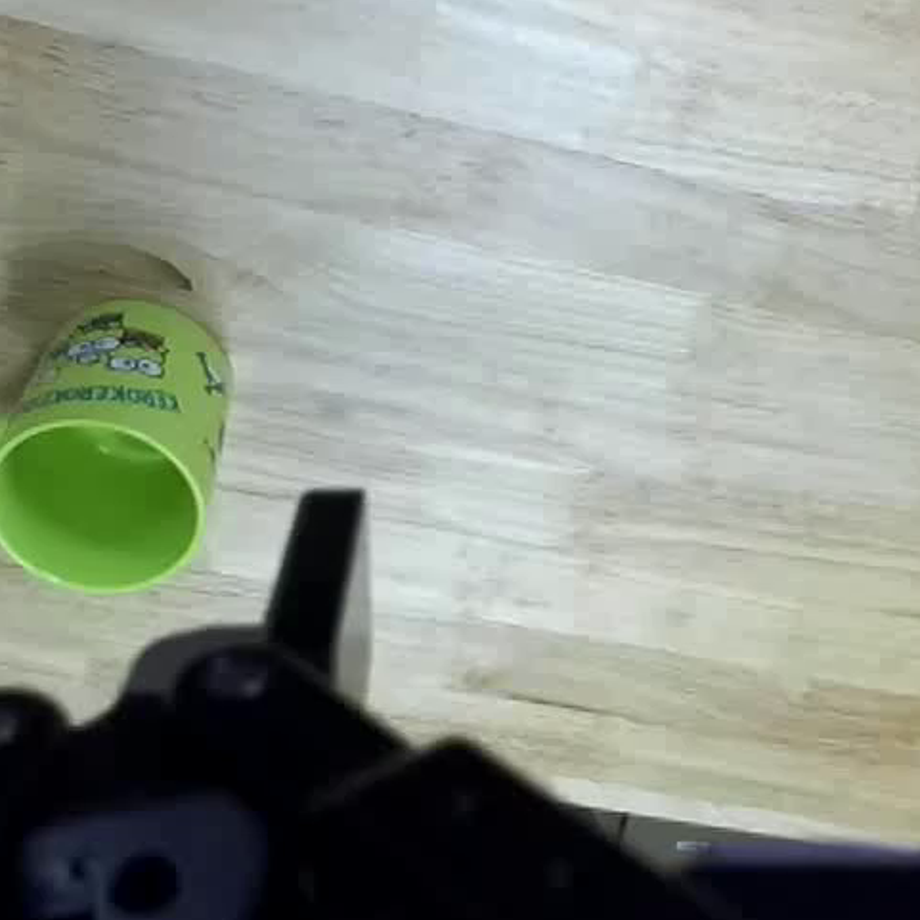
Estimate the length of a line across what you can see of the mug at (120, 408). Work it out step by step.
True size ≈ 12.1 cm
Edges: (30, 568), (177, 311)
Apparent size = √((177 − 30)² + (568 − 311)²) = 296 px
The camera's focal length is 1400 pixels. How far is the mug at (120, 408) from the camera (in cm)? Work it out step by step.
Depth = focal length × true size / apparent size = 1400 × 12.1 / 296 = 57.2 cm
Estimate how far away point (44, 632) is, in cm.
70.2
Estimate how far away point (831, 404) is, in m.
0.643
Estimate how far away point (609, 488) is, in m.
0.665
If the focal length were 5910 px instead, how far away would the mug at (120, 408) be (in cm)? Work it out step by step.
Depth = focal length × true size / apparent size = 5910 × 12.1 / 296 = 241.6 cm
